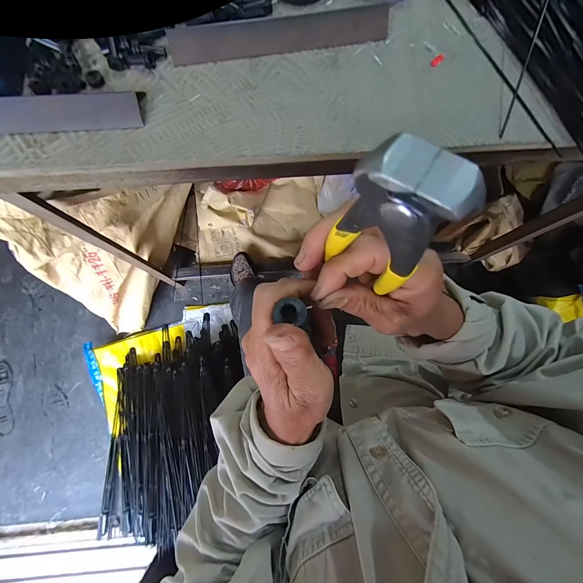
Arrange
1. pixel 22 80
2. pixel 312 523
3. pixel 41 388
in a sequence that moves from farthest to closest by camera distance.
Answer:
pixel 41 388
pixel 22 80
pixel 312 523

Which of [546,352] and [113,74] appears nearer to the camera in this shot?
[546,352]

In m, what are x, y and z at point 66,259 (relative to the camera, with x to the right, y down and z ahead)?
(-0.569, -0.081, 0.697)

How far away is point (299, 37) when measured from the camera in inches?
14.44

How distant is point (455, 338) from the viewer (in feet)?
0.782

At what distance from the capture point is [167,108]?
0.347 m

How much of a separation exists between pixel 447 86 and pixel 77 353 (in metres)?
1.370

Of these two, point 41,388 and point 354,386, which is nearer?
point 354,386

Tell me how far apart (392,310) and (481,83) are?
0.402 meters

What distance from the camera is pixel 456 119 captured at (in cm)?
36.5

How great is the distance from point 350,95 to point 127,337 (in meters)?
1.079

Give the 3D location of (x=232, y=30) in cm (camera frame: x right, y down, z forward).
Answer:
(-7.6, -33.6, 35.6)

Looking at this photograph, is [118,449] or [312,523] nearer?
[312,523]

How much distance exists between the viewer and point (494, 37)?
0.395 m

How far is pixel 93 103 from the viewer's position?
1.064 ft

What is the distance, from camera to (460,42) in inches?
15.40

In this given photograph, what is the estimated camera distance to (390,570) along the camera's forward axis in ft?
0.497

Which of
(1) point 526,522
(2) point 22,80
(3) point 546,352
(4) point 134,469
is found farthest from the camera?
(4) point 134,469

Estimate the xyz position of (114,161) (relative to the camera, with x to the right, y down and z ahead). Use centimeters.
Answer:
(-21.0, -15.5, 32.8)

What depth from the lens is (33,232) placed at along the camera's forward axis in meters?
0.556

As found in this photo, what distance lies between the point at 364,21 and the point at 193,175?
30.3cm

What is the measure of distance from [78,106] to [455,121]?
464 mm

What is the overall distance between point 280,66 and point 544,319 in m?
0.419
